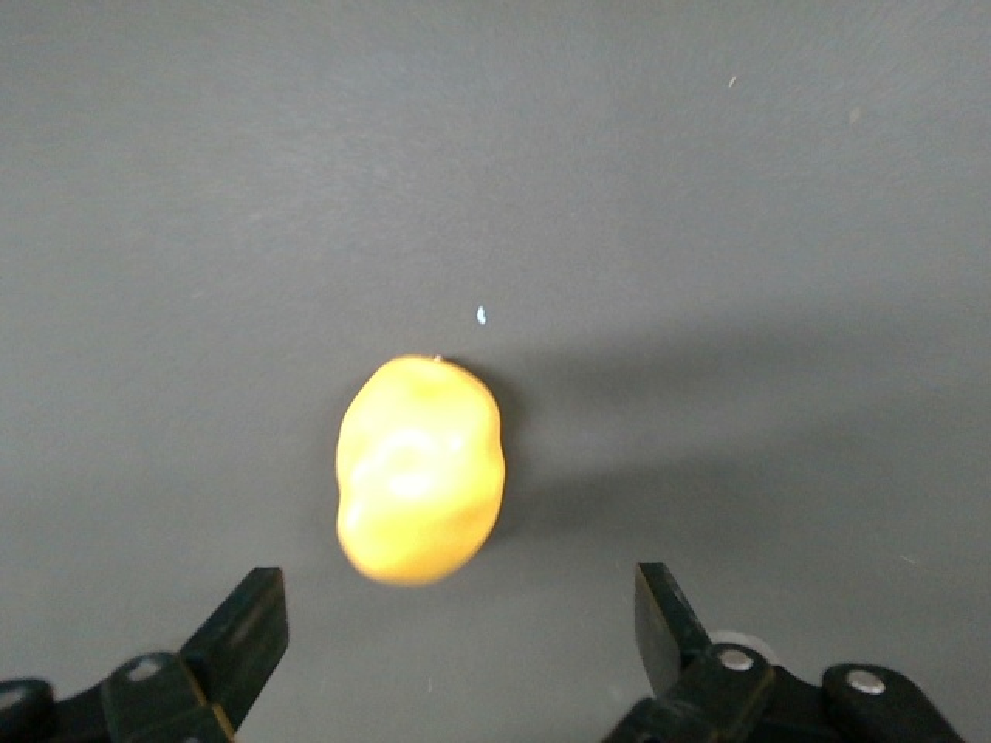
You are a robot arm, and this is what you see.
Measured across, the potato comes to 2.7 inches.
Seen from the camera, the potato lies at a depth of 9.1 inches.
